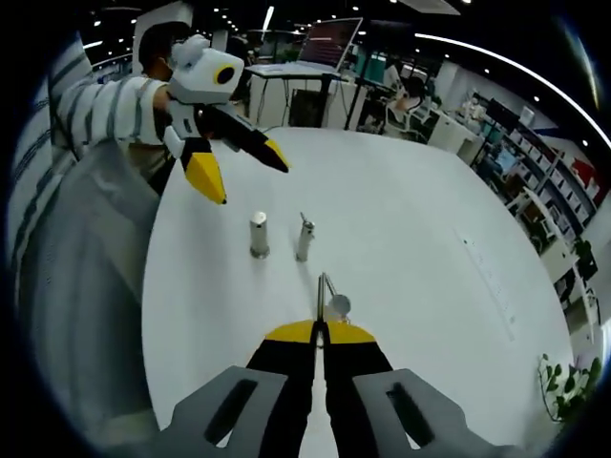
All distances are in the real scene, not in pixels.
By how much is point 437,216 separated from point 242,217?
1.298 feet

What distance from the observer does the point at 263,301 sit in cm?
21.4

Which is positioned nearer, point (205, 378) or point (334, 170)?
point (205, 378)

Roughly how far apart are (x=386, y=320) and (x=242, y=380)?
21.6 centimetres

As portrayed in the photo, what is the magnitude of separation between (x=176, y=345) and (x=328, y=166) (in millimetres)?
419

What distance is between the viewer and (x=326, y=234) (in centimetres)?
29.6

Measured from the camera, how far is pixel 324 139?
0.516 m

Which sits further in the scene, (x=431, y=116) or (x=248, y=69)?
(x=431, y=116)

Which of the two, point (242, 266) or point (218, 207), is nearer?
point (242, 266)

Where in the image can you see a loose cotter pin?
(320,291)

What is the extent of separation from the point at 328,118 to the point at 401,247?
6.379 ft

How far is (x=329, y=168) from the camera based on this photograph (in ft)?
1.375

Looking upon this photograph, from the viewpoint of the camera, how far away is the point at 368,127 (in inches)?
89.50

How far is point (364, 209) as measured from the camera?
35.1 centimetres

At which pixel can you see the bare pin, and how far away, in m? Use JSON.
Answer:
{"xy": [259, 234], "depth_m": 0.217}

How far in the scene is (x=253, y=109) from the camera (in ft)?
5.836

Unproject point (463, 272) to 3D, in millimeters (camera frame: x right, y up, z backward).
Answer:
(278, -74, -301)

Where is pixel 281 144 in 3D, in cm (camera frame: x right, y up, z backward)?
(-8.2, 21.5, -45.4)

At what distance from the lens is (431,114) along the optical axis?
2636 millimetres
